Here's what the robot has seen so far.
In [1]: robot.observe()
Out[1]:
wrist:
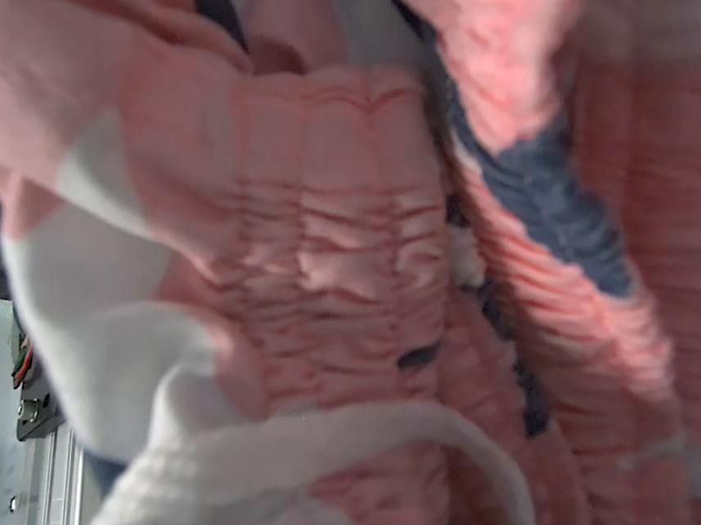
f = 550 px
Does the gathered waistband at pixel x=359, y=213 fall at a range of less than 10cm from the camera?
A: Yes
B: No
A: Yes
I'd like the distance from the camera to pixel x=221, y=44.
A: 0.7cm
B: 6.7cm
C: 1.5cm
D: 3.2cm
B: 6.7cm
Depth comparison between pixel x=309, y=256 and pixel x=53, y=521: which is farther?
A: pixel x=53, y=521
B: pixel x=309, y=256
A: pixel x=53, y=521
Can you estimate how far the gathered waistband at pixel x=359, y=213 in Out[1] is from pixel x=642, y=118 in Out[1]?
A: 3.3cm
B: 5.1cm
A: 3.3cm
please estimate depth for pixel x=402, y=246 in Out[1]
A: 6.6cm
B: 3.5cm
A: 6.6cm
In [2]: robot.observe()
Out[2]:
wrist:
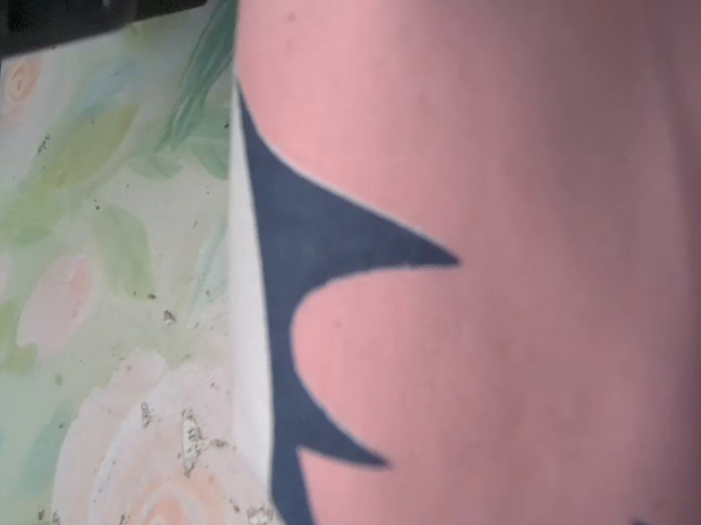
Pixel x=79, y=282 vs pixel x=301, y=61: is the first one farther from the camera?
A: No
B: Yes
B: Yes
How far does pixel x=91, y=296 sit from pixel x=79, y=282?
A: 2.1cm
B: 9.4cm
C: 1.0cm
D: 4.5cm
C: 1.0cm
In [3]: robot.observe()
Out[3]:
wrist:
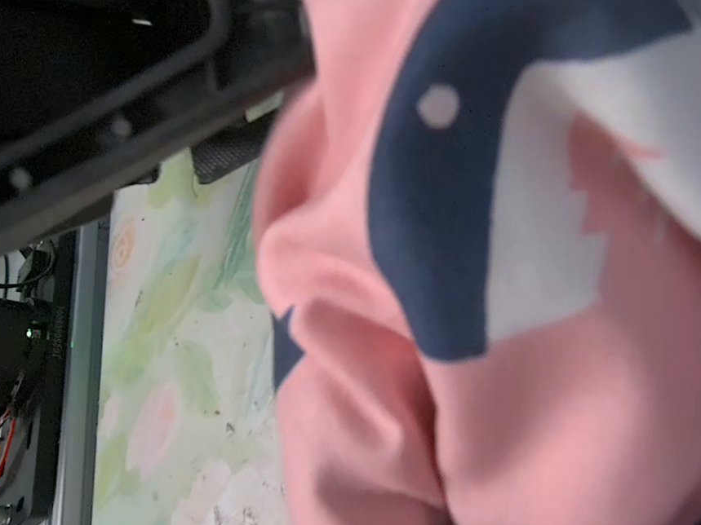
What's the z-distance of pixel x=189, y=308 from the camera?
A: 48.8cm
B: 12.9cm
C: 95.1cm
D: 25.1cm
D: 25.1cm
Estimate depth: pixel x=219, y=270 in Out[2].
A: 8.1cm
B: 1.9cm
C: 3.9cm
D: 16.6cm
D: 16.6cm
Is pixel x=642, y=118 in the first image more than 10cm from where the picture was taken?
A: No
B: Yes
A: No
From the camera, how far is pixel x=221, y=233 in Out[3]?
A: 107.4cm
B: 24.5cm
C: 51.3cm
B: 24.5cm
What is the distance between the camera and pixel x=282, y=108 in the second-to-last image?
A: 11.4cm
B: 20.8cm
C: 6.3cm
C: 6.3cm
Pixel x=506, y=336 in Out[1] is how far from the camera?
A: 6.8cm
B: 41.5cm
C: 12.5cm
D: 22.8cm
A: 6.8cm
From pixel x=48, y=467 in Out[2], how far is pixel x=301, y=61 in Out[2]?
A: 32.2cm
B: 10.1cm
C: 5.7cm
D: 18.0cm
D: 18.0cm
